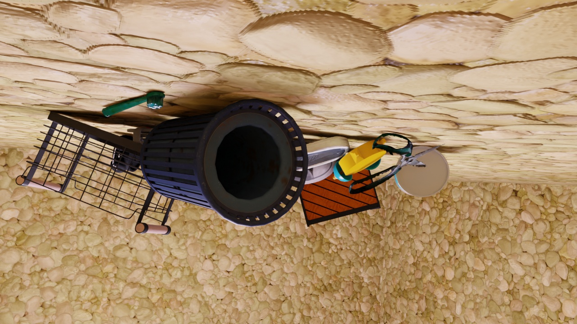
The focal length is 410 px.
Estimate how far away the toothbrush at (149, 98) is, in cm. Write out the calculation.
Edge pixels: (102, 109), (163, 100)
Physical span parallel to the image plane ≈ 7.8 cm
Span in pixels = √((163 - 102)² + (109 - 100)²) = 62 px
Depth = focal length · physical span / span in pixels = 410 · 7.8 / 62 = 51.6 cm
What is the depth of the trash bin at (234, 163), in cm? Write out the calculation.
Edge pixels: (140, 163), (308, 163)
Physical span parallel to the image plane ≈ 22.4 cm
Span in pixels = 308 - 140 = 168 px
Depth = focal length · physical span / span in pixels = 410 · 22.4 / 168 = 54.7 cm
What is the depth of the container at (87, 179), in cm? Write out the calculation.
Edge pixels: (23, 171), (171, 231)
Physical span parallel to the image plane ≈ 27.6 cm
Span in pixels = √((171 - 23)² + (231 - 171)²) = 160 px
Depth = focal length · physical span / span in pixels = 410 · 27.6 / 160 = 70.7 cm
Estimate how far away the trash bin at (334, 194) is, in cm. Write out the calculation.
Edge pixels: (302, 207), (375, 189)
Physical span parallel to the image plane ≈ 18.5 cm
Span in pixels = √((375 - 302)² + (207 - 189)²) = 75 px
Depth = focal length · physical span / span in pixels = 410 · 18.5 / 75 = 101.1 cm
